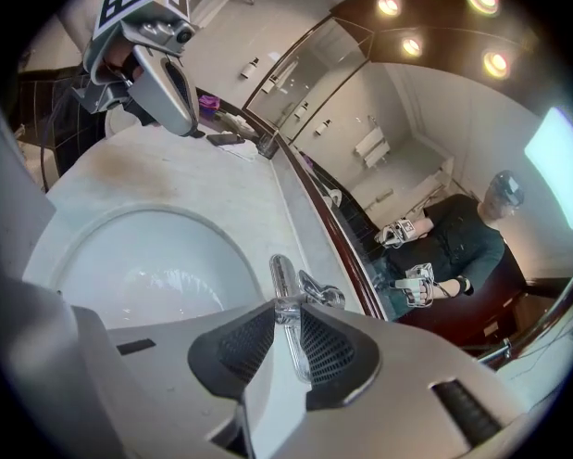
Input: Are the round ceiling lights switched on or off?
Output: The round ceiling lights are switched on.
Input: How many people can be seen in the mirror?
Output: One person can be seen in the mirror.
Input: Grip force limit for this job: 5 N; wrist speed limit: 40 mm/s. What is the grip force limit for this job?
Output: The grip force limit is 5 N.
Input: Compared with the faucet at x=284, y=274, is the spot at pixel x=300, y=206 farther from the camera? (yes/no)
Output: Yes.
Input: What's the distance from my viewpoint to the spot at pixel x=389, y=183, in centimetres? Round it. Answer in a sentence.
Output: The spot at pixel x=389, y=183 appears at a camera distance of 143 centimetres.
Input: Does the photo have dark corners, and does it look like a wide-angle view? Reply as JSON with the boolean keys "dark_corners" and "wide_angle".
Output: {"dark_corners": true, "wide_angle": true}
